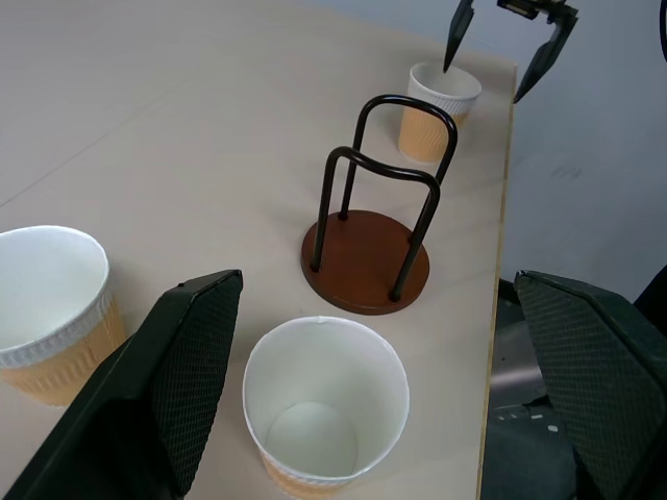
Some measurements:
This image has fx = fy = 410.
How far is point <477, 446> from me, looking through this camera, in cm?
It's about 25.9 centimeters away.
In this image, is point <270, 232> over 70 centimeters away from the camera?
No
Please report the distance between the lens and point <19, 167>. Answer in cm.
Somewhere near 36.6 centimeters.
What's the range from the camera to point <265, 146>, in cm?
42.9 centimeters.
Can you tell me whether point <273, 398> or point <60, 151> is closer to the camera?
Point <273, 398>, I think.
Report the depth value at point <368, 218>. Answer in cm.
Estimated at 36.7 centimeters.
